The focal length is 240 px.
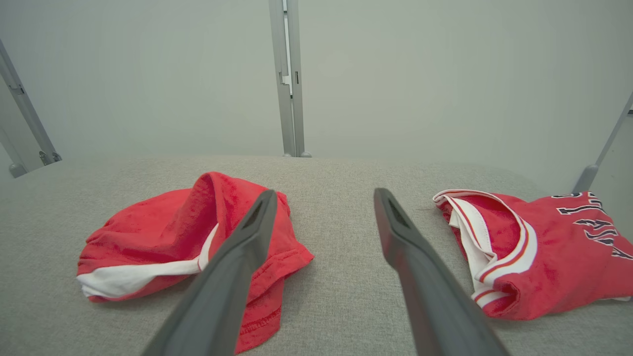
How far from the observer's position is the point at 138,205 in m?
0.288

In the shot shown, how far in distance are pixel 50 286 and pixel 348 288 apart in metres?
0.309

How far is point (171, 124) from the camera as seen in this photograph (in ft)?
2.808

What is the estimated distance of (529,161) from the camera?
0.759 m

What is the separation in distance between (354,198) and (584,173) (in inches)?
35.85

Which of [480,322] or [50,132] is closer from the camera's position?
[480,322]

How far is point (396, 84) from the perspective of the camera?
71.8cm

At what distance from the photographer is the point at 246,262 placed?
0.076 meters

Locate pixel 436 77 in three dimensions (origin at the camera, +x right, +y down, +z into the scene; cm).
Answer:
(35.0, -28.6, 69.4)

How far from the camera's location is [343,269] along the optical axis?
249 mm

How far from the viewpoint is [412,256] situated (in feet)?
0.245

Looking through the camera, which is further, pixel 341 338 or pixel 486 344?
pixel 341 338

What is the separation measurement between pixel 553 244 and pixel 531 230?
0.021 metres

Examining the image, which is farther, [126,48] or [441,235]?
[126,48]

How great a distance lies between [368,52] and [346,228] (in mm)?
581

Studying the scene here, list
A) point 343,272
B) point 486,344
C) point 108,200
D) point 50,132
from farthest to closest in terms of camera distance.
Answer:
point 50,132
point 108,200
point 343,272
point 486,344

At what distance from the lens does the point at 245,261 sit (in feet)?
0.247

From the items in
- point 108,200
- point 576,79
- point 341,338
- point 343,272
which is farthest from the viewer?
point 576,79

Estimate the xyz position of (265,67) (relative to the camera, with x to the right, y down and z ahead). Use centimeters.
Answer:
(-14.7, -32.9, 73.1)

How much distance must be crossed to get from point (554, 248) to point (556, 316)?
0.062 m

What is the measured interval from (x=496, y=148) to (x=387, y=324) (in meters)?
0.781

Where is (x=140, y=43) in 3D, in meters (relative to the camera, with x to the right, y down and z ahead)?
(-0.533, -0.412, 0.729)

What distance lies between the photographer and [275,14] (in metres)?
0.659
